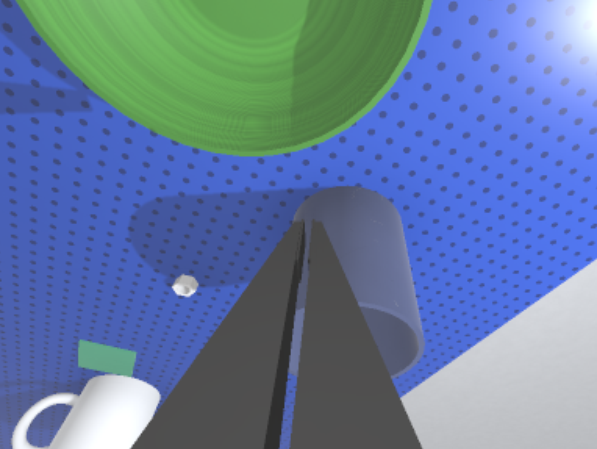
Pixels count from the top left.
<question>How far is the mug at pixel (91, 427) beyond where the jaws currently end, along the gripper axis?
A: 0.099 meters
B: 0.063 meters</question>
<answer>B</answer>
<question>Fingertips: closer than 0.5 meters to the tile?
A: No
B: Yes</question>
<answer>B</answer>
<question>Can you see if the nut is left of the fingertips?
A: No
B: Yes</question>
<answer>B</answer>
